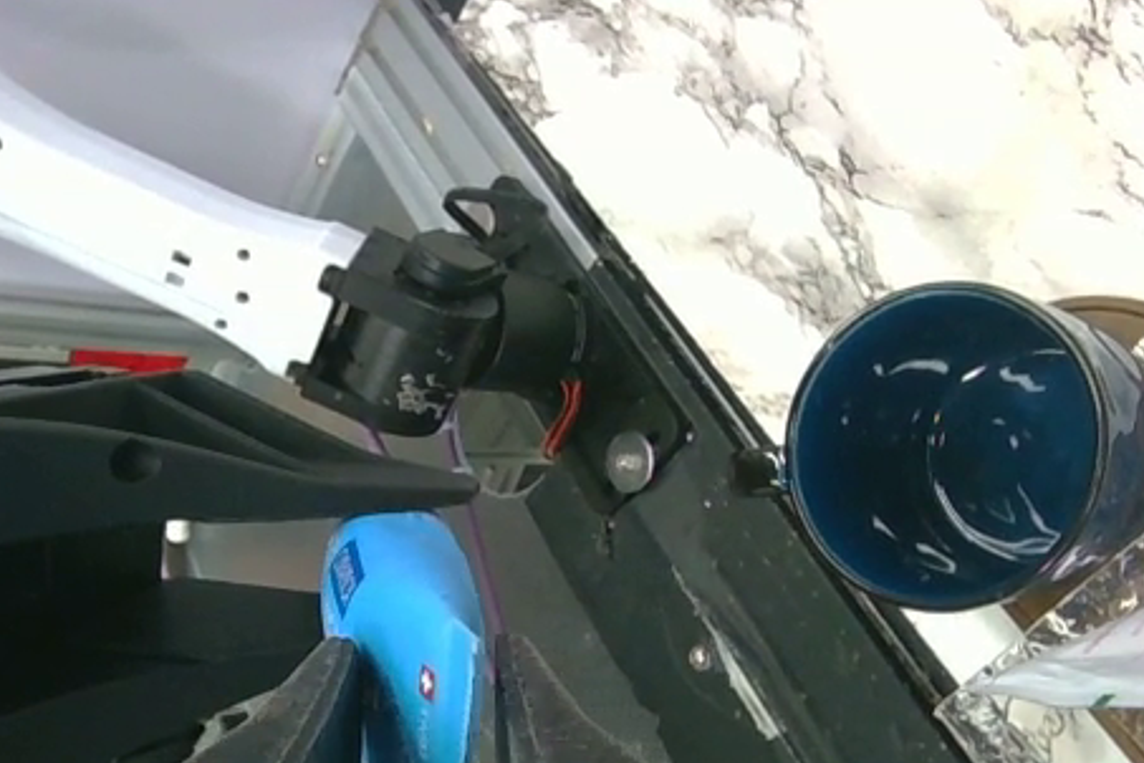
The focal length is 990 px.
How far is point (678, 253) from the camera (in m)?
0.473
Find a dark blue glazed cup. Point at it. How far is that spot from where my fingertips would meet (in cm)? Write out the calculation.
Where the fingertips would meet: at (428, 650), depth ≈ 14.9 cm
Dark blue glazed cup: at (983, 448), depth ≈ 33.2 cm
Ahead = object depth - fingertip depth = 33.2 - 14.9 = 18.3 cm
Right of the fingertips ≈ 18.0 cm
Down from the fingertips ≈ -4.4 cm
Total distance = sqrt(ahead^2 + right^2 + down^2) = sqrt(18.3^2 + 18.0^2 + (-4.4)^2) = 26.0 cm
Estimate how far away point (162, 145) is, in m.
0.663
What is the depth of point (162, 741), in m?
0.200
